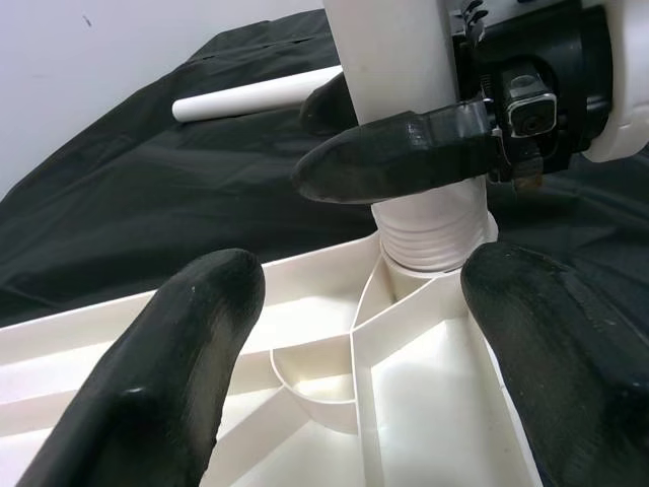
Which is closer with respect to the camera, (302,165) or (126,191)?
(302,165)

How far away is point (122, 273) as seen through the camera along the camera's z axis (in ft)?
0.89

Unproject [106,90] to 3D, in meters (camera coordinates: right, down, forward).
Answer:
(-0.279, -0.191, 0.513)

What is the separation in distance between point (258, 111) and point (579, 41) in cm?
31.8

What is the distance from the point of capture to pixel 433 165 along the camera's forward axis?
12.6cm

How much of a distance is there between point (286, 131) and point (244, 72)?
0.630 ft

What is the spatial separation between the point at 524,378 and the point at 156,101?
0.52m

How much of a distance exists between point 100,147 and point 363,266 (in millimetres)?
368

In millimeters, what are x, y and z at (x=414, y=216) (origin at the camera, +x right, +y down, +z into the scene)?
(33, -10, 160)

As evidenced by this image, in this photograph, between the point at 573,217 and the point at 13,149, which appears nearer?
the point at 573,217

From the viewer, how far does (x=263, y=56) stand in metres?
0.53

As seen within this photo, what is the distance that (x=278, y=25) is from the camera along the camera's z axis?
2.023 feet

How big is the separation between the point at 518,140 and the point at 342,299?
0.12 m

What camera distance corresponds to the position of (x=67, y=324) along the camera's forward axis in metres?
0.22

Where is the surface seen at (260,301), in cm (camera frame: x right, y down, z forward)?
(-1.7, 1.5, 10.1)

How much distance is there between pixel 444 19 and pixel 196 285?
4.22 inches

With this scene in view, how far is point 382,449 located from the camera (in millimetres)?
153

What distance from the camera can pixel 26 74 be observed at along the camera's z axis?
43.7 cm

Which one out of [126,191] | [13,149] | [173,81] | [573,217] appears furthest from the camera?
[173,81]

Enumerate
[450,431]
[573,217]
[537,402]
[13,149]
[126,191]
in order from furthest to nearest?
1. [13,149]
2. [126,191]
3. [573,217]
4. [450,431]
5. [537,402]

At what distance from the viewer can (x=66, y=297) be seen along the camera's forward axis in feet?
0.89

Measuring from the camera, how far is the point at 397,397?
0.17 m
